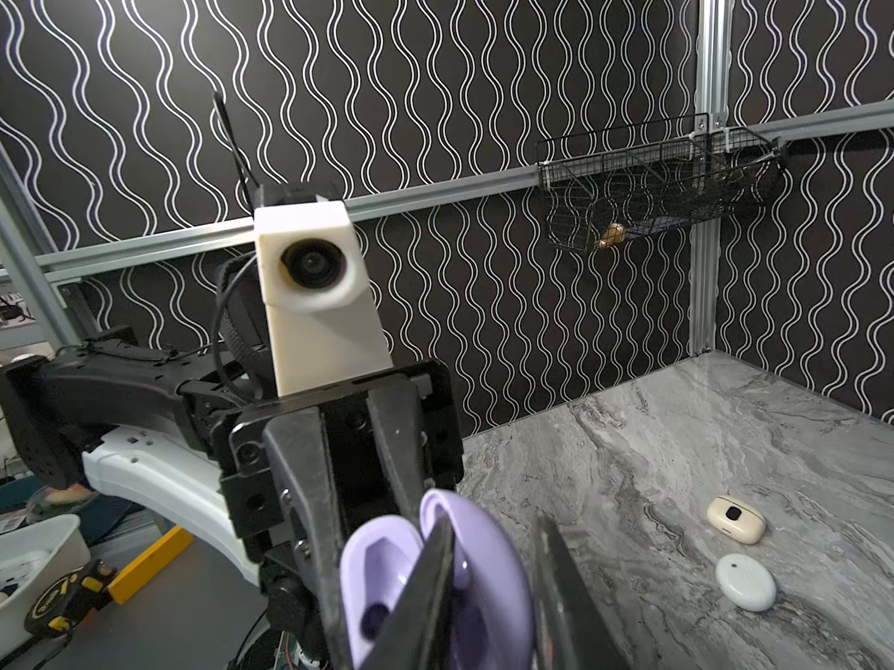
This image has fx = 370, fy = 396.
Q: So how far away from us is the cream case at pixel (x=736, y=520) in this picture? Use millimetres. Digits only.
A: 417
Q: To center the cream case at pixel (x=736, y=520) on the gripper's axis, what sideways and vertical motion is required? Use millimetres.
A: right 274, then down 282
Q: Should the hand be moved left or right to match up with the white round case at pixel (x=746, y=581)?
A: right
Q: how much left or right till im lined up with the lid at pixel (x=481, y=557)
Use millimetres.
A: left 2
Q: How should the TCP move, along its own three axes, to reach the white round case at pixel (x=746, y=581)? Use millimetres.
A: right 246, then down 280, then forward 153
